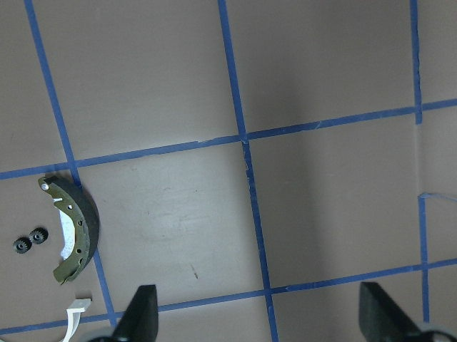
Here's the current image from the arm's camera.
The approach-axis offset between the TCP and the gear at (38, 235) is 11.8 inches.
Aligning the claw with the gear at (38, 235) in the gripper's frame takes 11.3 inches to the left and 2.6 inches down.
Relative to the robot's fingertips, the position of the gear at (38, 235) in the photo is higher.
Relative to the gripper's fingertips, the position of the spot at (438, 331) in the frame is lower.
